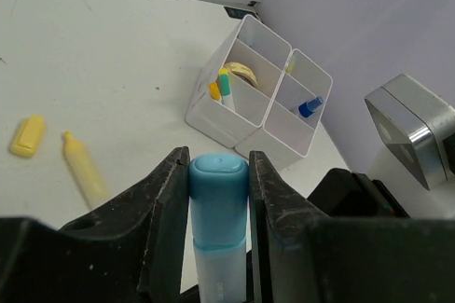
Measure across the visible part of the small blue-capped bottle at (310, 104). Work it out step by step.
True span ~ 4.6 cm
Endpoints: (299, 116), (319, 96)
Apparent span = sqrt((319 - 299)**2 + (116 - 96)**2) = 28 px
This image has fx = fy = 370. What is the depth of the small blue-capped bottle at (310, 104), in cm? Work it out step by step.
Distance from the camera = focal length * true span / apparent span = 370 * 4.6 / 28 = 60.8 cm
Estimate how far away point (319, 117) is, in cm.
60.5
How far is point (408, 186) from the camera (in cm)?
18.1
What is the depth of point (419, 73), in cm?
72.2
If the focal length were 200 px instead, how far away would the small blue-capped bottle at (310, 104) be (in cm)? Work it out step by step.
Distance from the camera = focal length * true span / apparent span = 200 * 4.6 / 28 = 32.9 cm
